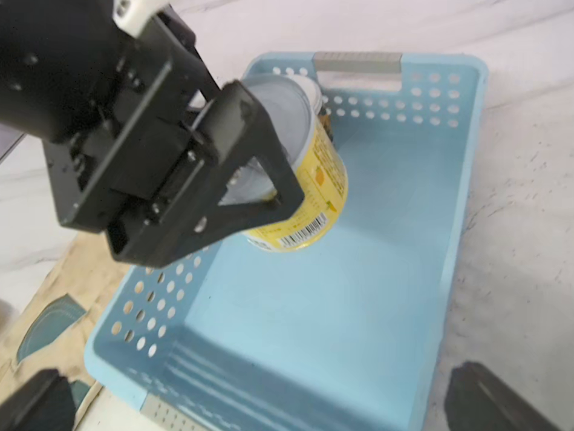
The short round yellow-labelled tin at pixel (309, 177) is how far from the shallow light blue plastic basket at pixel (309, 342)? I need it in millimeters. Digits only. 165
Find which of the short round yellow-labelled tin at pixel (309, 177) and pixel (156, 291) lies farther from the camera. pixel (156, 291)
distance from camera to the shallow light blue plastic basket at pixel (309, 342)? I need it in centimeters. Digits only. 32.7
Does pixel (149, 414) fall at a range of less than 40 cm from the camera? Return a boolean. true
